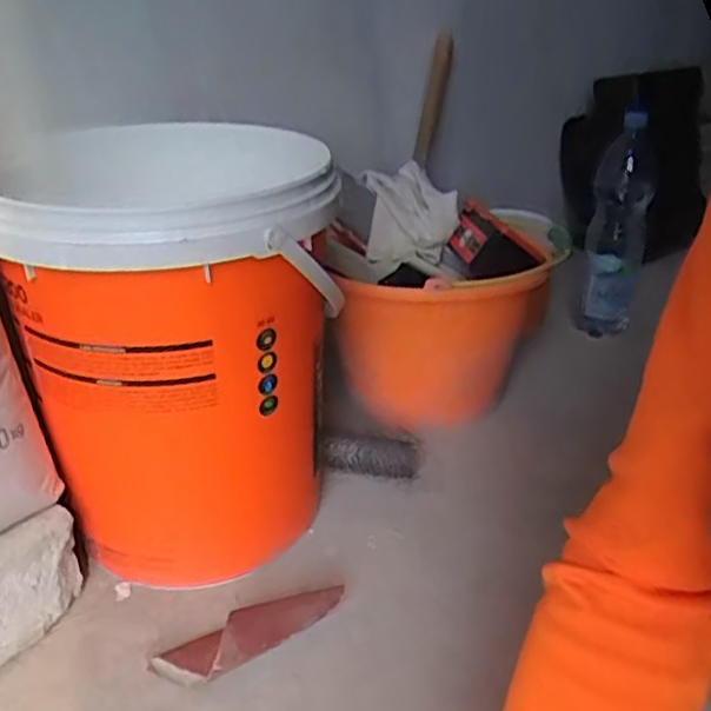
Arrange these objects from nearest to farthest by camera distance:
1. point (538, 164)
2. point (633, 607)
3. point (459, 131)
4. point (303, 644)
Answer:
point (633, 607) → point (303, 644) → point (459, 131) → point (538, 164)

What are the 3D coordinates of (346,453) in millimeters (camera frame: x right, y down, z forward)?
(-10, 111, 848)

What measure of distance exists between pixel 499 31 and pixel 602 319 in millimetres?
504

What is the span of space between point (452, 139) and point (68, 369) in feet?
2.629

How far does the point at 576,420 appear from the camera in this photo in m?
1.190

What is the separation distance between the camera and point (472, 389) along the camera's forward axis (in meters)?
0.923

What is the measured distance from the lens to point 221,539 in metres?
0.702

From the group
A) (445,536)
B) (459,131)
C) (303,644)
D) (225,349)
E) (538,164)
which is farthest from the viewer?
(538,164)

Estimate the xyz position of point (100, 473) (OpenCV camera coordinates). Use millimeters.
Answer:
(-222, 103, 652)

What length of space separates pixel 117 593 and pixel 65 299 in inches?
12.19

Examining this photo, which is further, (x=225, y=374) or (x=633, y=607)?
(x=225, y=374)

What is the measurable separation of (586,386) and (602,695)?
0.863 metres

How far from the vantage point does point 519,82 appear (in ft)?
4.313

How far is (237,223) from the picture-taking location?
54.1 cm

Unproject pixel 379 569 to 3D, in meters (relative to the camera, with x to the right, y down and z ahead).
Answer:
(0.023, 0.205, 0.719)

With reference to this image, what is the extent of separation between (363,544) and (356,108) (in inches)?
23.11

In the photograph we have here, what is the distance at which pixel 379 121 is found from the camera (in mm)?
1074

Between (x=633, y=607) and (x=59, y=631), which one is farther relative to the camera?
(x=59, y=631)

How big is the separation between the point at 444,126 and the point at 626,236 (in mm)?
324

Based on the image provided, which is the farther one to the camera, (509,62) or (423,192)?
(509,62)

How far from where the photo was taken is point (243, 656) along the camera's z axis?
63.1 centimetres

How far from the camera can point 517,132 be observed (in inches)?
52.88

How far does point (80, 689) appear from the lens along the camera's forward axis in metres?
0.618
